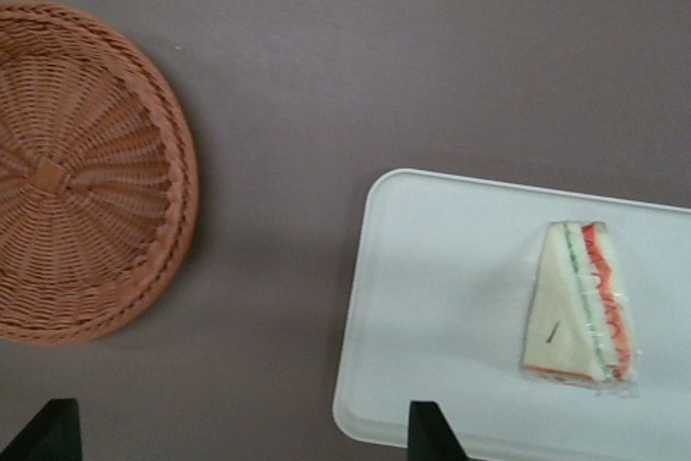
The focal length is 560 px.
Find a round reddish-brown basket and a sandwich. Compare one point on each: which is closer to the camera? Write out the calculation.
Round reddish-brown basket: pixel (33, 172), depth ≈ 51.5 cm
Sandwich: pixel (583, 304), depth ≈ 45.6 cm
Depths: 45.6 < 51.5
Closer: sandwich
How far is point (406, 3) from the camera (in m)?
0.482
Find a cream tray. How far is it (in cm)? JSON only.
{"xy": [429, 307], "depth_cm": 52.2}
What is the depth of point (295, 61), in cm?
49.6
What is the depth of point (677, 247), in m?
0.498
